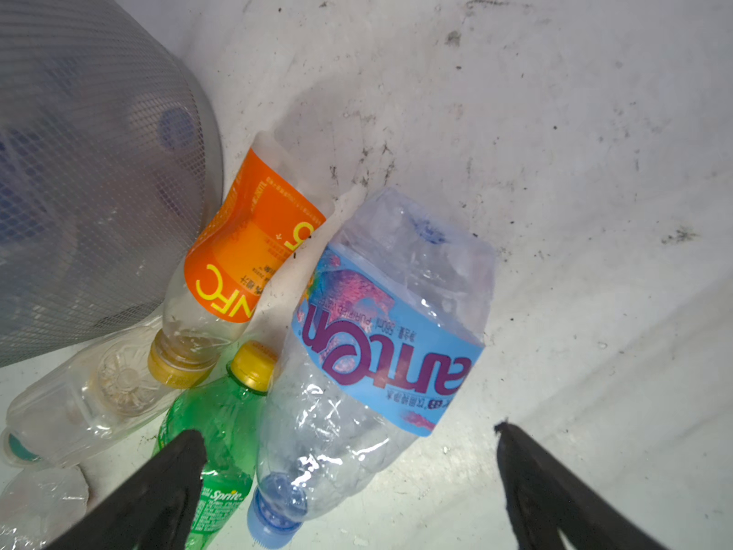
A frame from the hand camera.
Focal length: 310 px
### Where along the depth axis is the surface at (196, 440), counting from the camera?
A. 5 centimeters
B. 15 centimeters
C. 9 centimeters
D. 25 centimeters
C

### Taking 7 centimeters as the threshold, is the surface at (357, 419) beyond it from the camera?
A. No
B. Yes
B

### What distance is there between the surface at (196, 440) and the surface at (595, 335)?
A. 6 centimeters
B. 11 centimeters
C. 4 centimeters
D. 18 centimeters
D

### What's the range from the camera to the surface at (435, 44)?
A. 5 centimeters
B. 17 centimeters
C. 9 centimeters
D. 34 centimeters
B

